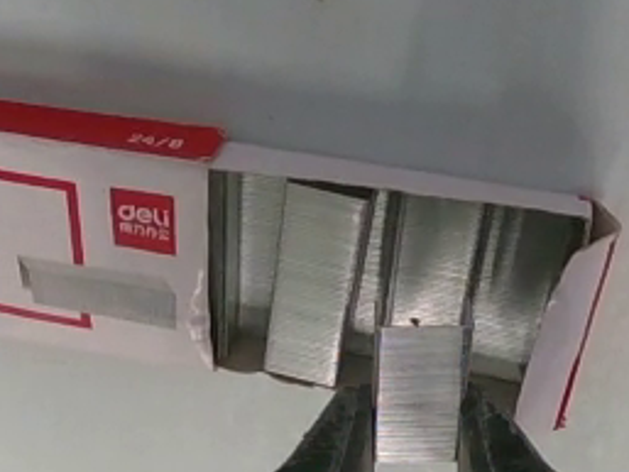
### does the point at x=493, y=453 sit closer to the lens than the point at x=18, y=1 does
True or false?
true

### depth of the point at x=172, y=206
5.8 inches

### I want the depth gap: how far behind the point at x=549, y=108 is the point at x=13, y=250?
0.9 inches

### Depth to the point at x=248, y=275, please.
6.0 inches

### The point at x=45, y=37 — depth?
5.9 inches

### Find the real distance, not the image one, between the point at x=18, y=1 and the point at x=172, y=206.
1.5 inches

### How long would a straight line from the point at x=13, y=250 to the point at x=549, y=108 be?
3.4 inches

